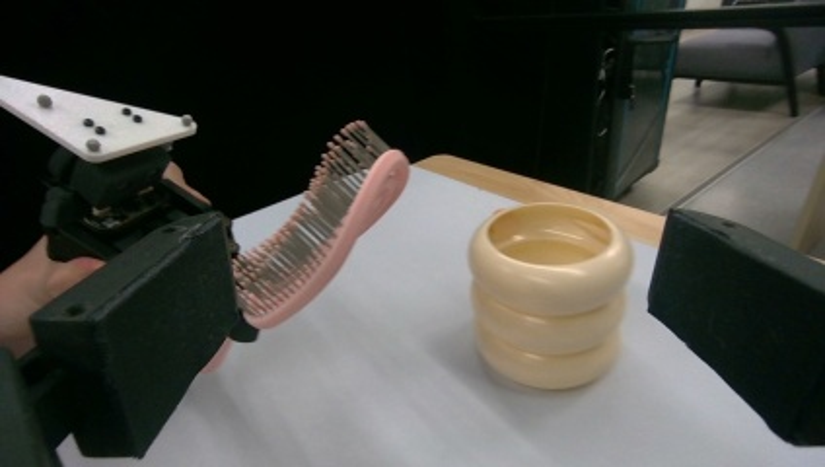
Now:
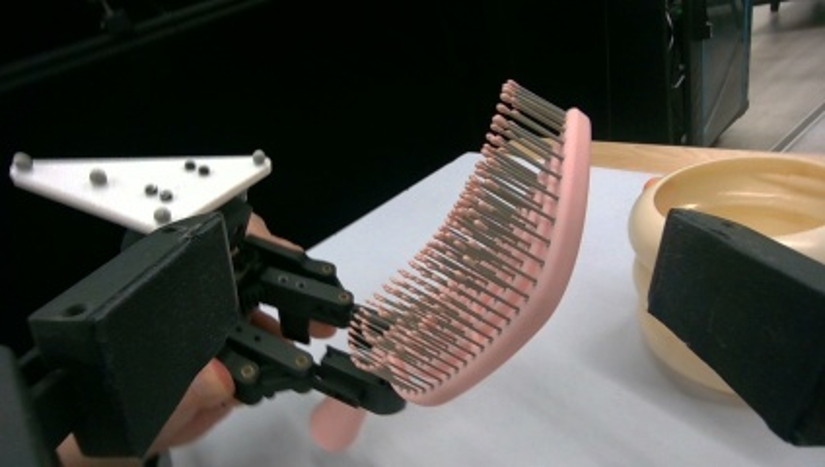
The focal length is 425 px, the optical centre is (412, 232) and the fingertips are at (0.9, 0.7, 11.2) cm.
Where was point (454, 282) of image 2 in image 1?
[288, 256]
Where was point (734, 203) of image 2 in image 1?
[553, 239]
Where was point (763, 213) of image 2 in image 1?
[569, 248]
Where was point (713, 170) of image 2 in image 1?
[544, 211]
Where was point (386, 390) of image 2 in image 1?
[241, 318]
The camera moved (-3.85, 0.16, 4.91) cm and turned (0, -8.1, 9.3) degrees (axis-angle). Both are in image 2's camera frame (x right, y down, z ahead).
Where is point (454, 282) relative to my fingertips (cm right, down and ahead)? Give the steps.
Same point in image 1: (288, 256)
Lens distortion: small
With the camera's turn undone = (288, 256) rotated by (0, 8.1, -9.3) degrees = (356, 270)
Parallax in x = 356 − 454 = -98 px
Pixels from centre = 356 − 412 = -56 px
Depth = (focal length × move right − pixels from centre × move ahead) ÷ parallax = (425 × (-3.85) − (-56) × 4.91) ÷ (-98) = (-1636.25 − (-274.96)) ÷ (-98) = -1361.29 ÷ (-98) = 13.9 cm
Right of the camera = (x − centre x) × depth ÷ focal length = (454 − 412) × 13.9 ÷ 425 = 1.4 cm
Down from the camera = (y − centre y) × depth ÷ focal length = (282 − 232) × 13.9 ÷ 425 = 1.6 cm
From the fingertips = (right, down, depth) − fingertips = (1.4, 1.6, 13.9) − (0.9, 0.7, 11.2) = (0.5, 0.9, 2.7) cm
If I closed now, would that point be between the fingertips? no
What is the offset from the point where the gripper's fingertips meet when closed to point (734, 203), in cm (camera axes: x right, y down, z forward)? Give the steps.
Same point in image 1: (553, 239)
Lens distortion: small
With the camera's turn undone = (553, 239) rotated by (0, 8.1, -9.3) degrees = (622, 210)
Parallax in x = 622 − 734 = -112 px
Pixels from centre = 622 − 412 = 210 px
Depth = (focal length × move right − pixels from centre × move ahead) ÷ parallax = (425 × (-3.85) − 210 × 4.91) ÷ (-112) = (-1636.25 − 1031.1) ÷ (-112) = -2667.35 ÷ (-112) = 23.8 cm
Right of the camera ≈ 18.3 cm
Down from the camera ≈ -1.7 cm
From the fingertips = (right, down, depth) − fingertips = (18.3, -1.7, 23.8) − (0.9, 0.7, 11.2) = (17.4, -2.4, 12.6) cm
If I closed now, would that point be between the fingertips? no
